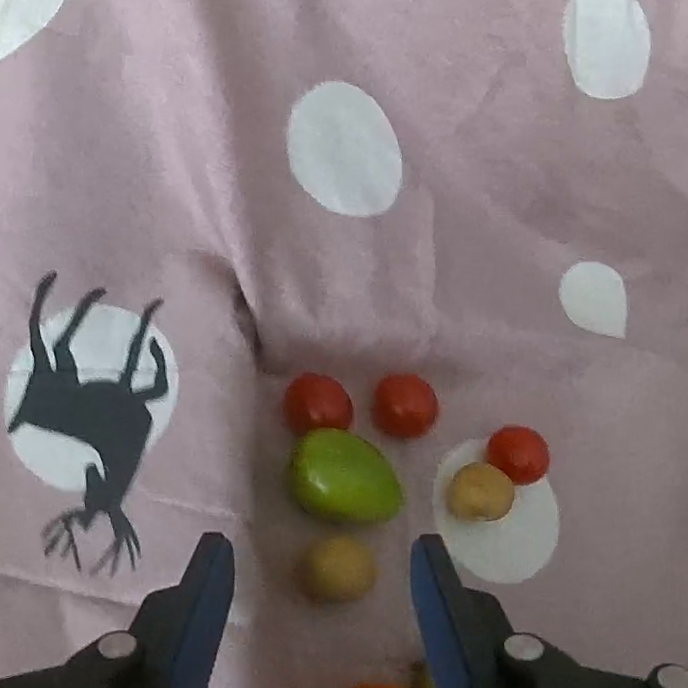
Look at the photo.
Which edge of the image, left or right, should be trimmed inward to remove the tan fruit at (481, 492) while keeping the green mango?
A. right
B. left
A

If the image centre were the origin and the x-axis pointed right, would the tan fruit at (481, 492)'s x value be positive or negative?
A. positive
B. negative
A

